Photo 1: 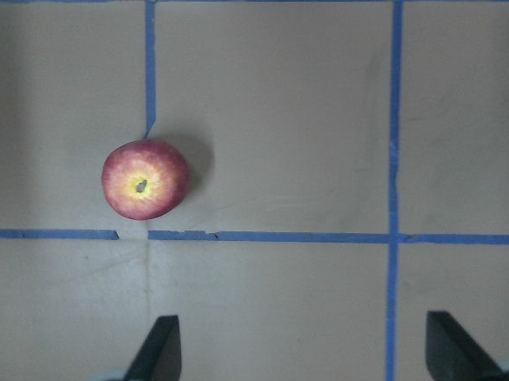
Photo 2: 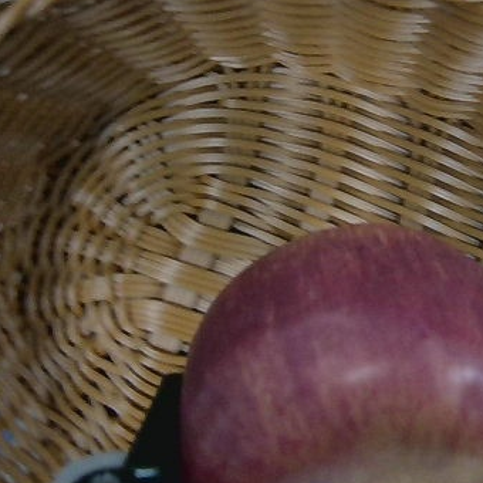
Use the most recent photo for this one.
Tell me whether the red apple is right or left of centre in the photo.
right
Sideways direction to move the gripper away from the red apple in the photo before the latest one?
right
